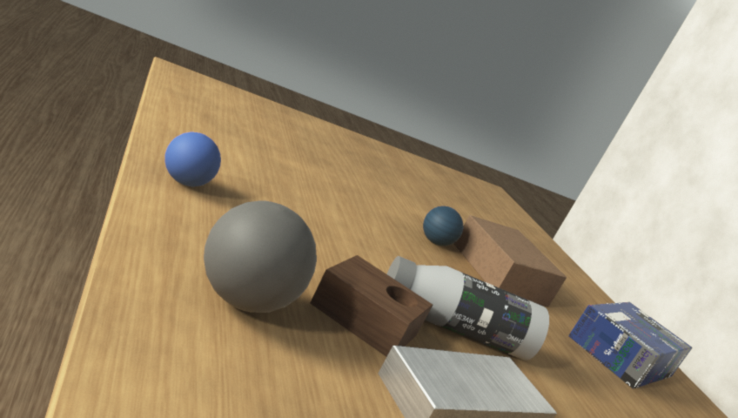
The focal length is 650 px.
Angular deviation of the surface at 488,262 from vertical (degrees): 0
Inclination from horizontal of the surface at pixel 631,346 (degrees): 90
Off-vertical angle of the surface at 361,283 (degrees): 90
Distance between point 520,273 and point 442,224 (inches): 3
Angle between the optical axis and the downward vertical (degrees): 71
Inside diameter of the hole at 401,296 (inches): 1
